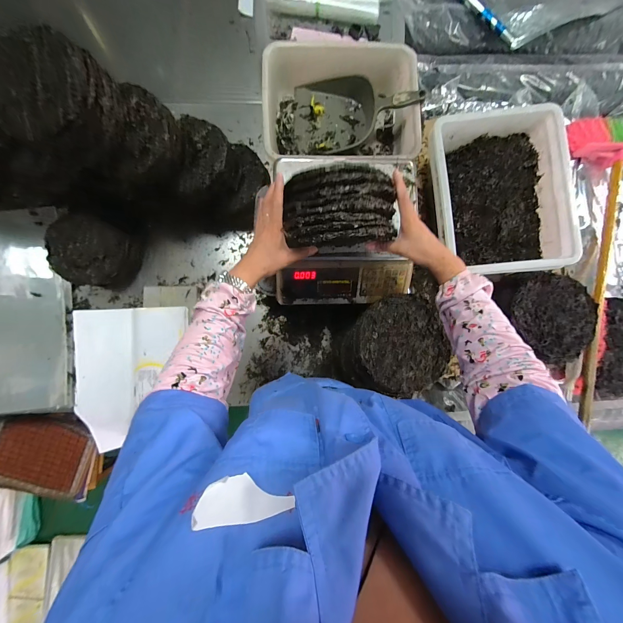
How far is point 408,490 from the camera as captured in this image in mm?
199

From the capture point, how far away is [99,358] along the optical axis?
0.817 metres

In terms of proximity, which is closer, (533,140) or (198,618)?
(198,618)

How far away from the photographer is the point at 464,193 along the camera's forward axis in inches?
25.94

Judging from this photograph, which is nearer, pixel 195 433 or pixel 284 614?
pixel 284 614

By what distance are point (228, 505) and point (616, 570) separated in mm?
255

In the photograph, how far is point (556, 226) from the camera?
622 mm

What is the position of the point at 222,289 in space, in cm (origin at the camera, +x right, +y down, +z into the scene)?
(-13.8, -3.4, 41.4)

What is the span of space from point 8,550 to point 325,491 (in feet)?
7.128

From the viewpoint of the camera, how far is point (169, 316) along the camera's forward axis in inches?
32.10

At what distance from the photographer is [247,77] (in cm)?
102.2

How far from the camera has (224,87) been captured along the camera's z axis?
1.040 meters

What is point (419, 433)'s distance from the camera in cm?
28.1

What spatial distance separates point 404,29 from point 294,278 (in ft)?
2.698

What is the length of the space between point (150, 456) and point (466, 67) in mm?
1145

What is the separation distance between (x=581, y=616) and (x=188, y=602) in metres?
0.220

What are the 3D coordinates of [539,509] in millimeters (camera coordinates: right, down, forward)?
(173, 150, 202)

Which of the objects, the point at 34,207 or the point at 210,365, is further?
the point at 34,207

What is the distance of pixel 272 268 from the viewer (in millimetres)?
447

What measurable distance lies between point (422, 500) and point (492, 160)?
769 mm

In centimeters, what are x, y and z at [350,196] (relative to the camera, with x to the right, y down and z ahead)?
(5.9, -17.1, 39.8)

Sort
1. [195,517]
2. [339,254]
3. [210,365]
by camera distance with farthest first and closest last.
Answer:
[339,254] → [210,365] → [195,517]

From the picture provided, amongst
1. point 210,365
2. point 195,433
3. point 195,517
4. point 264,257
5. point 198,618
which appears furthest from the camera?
point 264,257
